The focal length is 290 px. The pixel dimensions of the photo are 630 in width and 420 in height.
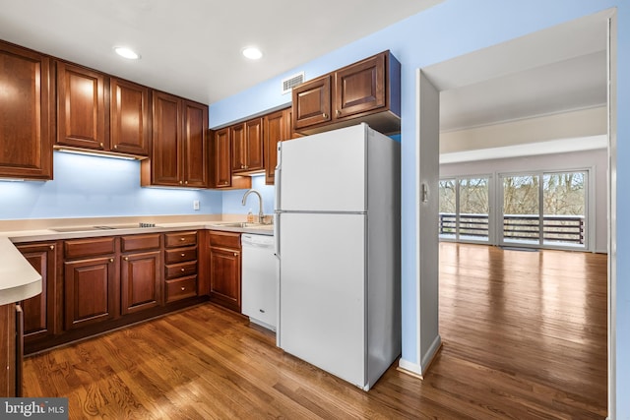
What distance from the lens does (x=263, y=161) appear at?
317 centimetres

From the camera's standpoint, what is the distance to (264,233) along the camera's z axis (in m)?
2.59

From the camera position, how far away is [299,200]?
6.86 feet

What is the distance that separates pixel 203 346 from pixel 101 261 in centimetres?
117

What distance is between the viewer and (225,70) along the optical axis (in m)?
2.81

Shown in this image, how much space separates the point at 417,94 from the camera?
6.41ft

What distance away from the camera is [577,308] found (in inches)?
123

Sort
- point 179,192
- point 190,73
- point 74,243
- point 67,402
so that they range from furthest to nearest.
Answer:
point 179,192, point 190,73, point 74,243, point 67,402

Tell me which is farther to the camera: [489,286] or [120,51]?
[489,286]

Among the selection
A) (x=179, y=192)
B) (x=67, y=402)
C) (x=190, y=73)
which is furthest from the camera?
(x=179, y=192)

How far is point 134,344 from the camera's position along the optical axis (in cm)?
237

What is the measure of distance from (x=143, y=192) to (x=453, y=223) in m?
7.75

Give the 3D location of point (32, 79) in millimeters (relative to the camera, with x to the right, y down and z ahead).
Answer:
(-2336, -1085, 2418)

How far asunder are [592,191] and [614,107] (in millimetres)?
6859

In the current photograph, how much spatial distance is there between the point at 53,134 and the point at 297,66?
87.3 inches

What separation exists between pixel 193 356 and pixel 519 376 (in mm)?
2275

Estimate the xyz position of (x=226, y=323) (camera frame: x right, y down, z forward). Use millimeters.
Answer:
(-845, 1086, 2799)

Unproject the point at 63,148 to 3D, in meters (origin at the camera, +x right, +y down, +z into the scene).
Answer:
(-2.27, -0.56, 2.63)

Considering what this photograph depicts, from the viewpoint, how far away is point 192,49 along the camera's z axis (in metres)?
2.45

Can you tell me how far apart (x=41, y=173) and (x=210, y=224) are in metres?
1.47

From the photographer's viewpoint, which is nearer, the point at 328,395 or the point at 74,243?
the point at 328,395

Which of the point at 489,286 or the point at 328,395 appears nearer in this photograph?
the point at 328,395

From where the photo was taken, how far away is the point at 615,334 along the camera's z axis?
136cm
